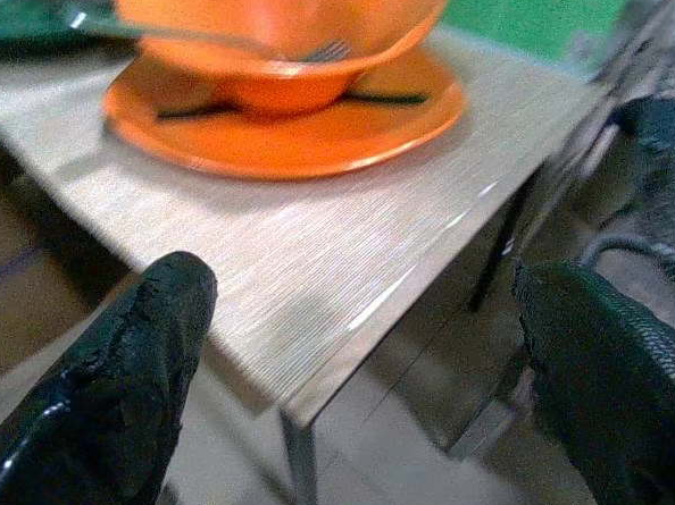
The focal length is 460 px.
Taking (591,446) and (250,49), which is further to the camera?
(250,49)

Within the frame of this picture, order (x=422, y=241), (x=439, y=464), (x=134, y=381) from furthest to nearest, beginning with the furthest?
(x=439, y=464) → (x=422, y=241) → (x=134, y=381)

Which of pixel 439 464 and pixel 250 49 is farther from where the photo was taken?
pixel 439 464

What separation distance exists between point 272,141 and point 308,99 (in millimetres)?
33

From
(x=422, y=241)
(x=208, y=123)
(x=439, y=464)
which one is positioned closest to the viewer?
(x=422, y=241)

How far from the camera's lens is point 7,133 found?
28.7 cm

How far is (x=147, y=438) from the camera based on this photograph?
0.068 meters

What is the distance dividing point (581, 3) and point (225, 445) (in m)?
0.796

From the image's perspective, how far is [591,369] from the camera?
7.5cm

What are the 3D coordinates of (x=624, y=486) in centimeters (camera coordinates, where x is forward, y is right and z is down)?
(6.8, 4.2, 3.4)

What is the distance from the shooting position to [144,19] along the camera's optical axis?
0.272m

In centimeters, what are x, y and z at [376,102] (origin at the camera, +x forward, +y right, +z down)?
(30.1, 2.6, -9.9)

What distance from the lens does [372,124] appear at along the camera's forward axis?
0.938ft

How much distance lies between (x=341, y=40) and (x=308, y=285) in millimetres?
211

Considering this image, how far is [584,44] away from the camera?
35.9 cm

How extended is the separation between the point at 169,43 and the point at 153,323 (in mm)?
233

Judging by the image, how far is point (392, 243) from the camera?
0.752 ft

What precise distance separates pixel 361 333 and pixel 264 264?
2.30 inches

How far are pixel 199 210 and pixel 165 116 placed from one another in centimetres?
8.4

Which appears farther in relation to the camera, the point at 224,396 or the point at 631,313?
the point at 224,396

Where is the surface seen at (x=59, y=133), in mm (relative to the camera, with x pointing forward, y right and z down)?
(287, -176, -76)

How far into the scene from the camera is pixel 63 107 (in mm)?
307

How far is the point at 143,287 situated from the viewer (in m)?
0.077
